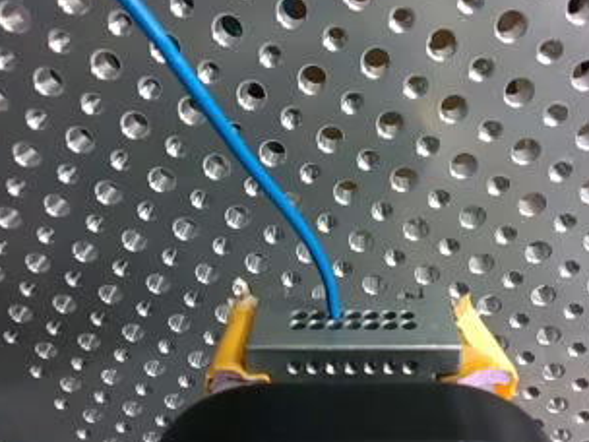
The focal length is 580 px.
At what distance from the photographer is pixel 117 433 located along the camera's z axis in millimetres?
274

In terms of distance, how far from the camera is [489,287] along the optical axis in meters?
0.21

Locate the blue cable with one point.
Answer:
[247, 156]

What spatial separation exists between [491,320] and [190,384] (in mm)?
130

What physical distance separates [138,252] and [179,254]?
0.01 meters

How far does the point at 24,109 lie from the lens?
0.20m

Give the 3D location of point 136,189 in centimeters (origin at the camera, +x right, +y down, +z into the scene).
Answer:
(-5.4, -1.1, 20.7)

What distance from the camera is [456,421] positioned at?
7.4 centimetres

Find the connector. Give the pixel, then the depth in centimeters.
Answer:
(353, 338), 11.2 centimeters

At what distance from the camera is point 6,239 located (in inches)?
8.81

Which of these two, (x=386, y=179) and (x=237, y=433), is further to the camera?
(x=386, y=179)

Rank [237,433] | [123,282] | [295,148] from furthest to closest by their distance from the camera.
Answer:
[123,282]
[295,148]
[237,433]

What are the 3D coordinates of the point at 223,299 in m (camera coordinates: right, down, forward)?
(-0.027, 0.030, 0.228)

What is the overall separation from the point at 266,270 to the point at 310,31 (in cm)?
8.8

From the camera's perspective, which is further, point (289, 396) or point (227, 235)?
point (227, 235)

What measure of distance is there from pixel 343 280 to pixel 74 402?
5.42 inches

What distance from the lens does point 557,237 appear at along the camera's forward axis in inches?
7.86

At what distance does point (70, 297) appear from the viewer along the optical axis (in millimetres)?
236

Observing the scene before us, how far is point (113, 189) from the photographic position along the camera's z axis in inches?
8.43
